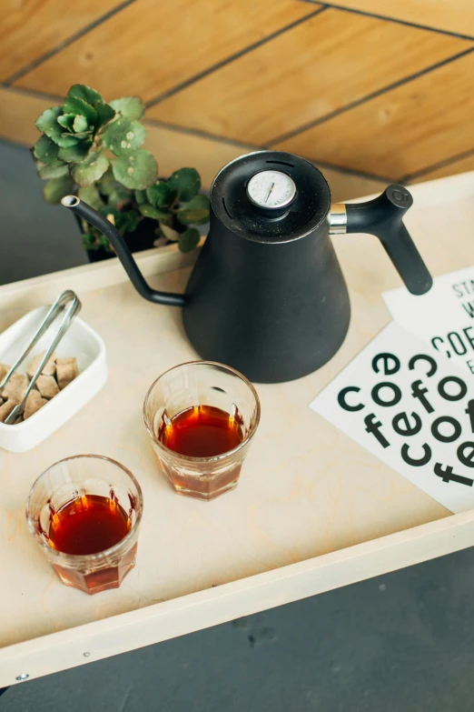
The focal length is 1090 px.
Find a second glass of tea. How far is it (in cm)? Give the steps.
Location: (202, 426)
Edges: (200, 361), (203, 499)
Apparent size = √((203 - 200)² + (499 - 361)²) = 138 px
True size ≈ 11.4 cm
Depth = focal length × true size / apparent size = 1090 × 11.4 / 138 = 90.0 cm
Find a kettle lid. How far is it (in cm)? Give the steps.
Location: (271, 196)
Edges: (211, 194), (330, 199)
Apparent size = √((330 - 211)² + (199 - 194)²) = 119 px
True size ≈ 9.3 cm
Depth = focal length × true size / apparent size = 1090 × 9.3 / 119 = 85.2 cm
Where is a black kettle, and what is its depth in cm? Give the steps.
Location: (274, 265)
Edges: (146, 298), (405, 230)
Apparent size = √((405 - 146)² + (298 - 230)²) = 268 px
True size ≈ 21.6 cm
Depth = focal length × true size / apparent size = 1090 × 21.6 / 268 = 87.9 cm
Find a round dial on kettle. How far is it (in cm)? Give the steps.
Location: (271, 191)
Edges: (247, 186), (294, 195)
Apparent size = √((294 - 247)² + (195 - 186)²) = 48 px
True size ≈ 3.7 cm
Depth = focal length × true size / apparent size = 1090 × 3.7 / 48 = 84.0 cm
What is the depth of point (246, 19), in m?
1.091
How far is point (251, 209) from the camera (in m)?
0.849
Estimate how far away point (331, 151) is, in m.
1.216
